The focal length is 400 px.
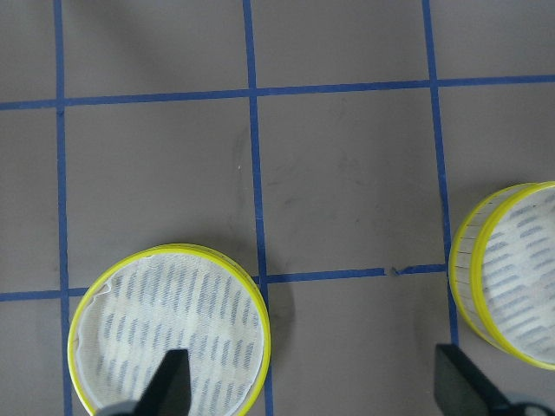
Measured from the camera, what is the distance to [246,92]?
0.516 metres

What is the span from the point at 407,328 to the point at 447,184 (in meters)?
0.193

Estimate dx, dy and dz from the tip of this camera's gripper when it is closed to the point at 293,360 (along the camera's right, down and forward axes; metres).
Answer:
(0.003, 0.134, 0.338)

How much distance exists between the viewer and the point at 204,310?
1.492 ft

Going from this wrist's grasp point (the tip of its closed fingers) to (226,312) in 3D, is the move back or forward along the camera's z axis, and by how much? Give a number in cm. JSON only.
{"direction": "forward", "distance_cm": 29.7}

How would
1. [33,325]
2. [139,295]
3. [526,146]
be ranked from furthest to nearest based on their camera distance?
[526,146]
[33,325]
[139,295]

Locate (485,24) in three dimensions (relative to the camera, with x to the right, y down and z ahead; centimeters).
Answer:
(27.1, -24.2, 53.3)

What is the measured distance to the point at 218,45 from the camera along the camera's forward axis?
1.697 ft

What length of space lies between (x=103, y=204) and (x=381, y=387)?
0.417m

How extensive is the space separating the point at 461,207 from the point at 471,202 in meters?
0.015

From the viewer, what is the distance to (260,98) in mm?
516

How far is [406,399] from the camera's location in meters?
0.504

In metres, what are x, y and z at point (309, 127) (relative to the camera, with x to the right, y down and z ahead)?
(0.034, -0.100, 0.517)

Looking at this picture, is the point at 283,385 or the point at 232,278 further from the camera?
the point at 283,385

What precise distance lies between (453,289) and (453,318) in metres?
0.042

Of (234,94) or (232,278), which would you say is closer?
(232,278)

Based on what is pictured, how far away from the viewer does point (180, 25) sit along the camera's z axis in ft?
1.695

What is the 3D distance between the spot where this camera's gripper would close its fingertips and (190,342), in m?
0.333

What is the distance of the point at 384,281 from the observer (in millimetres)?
511

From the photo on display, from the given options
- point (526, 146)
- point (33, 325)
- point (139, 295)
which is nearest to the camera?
point (139, 295)

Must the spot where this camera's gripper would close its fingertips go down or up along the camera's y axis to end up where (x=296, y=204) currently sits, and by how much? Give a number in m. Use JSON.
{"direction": "up", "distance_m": 0.061}

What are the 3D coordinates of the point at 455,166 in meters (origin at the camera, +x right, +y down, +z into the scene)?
(0.226, -0.050, 0.523)

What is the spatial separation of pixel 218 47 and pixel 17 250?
35.7 centimetres

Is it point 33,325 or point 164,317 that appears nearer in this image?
point 164,317

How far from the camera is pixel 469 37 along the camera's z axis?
0.531 m

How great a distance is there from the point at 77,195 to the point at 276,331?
30.0 cm

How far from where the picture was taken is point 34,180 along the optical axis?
499 mm
